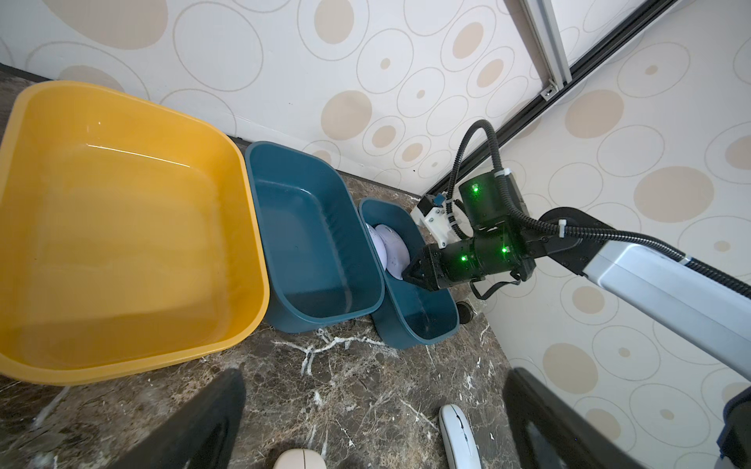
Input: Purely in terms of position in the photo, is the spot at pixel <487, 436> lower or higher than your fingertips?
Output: lower
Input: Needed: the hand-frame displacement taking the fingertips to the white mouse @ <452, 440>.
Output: right by 4 inches, then down by 12 inches, then forward by 6 inches
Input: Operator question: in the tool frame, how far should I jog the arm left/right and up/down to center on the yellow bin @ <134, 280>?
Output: left by 8 inches, then down by 2 inches
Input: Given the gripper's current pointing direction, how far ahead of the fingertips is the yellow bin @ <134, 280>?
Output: around 5 inches
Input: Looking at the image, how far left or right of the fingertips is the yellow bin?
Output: left by 8 inches
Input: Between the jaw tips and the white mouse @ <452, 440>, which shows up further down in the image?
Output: the white mouse @ <452, 440>
